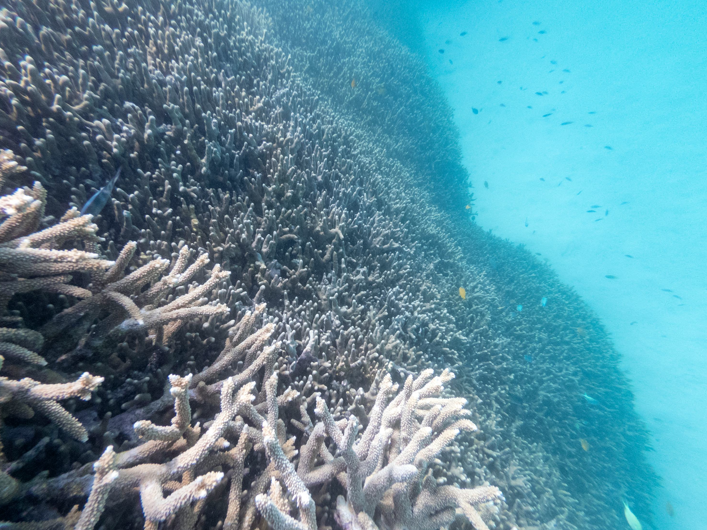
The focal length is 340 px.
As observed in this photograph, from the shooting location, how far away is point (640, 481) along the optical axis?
8247mm

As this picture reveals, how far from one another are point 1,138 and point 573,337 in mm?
10762

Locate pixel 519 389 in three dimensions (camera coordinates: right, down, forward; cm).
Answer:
(280, 213, 595)

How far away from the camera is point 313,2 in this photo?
11.7 meters

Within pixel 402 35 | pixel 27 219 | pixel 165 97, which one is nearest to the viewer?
pixel 27 219

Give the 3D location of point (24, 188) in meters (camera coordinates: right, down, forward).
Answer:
(-2.01, -0.46, 1.99)

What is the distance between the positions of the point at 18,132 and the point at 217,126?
1.62m

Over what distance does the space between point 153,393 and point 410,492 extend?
174 centimetres

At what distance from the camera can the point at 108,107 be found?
3.11m

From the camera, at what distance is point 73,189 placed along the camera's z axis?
2.46 meters

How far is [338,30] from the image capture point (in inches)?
439

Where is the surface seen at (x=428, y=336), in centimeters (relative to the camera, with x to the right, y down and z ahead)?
(93, 91, 432)

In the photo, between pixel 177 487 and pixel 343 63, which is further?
pixel 343 63

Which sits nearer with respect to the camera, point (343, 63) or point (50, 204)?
point (50, 204)

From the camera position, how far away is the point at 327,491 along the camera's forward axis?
6.99 feet

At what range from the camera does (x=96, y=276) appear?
1.76 m

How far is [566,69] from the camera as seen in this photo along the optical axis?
1706cm

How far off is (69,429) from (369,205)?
15.3 feet

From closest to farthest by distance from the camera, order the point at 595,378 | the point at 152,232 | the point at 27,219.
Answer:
1. the point at 27,219
2. the point at 152,232
3. the point at 595,378

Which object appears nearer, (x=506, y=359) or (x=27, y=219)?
(x=27, y=219)

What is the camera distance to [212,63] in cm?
442

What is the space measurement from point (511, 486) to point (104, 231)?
17.8 feet

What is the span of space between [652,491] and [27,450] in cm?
1302
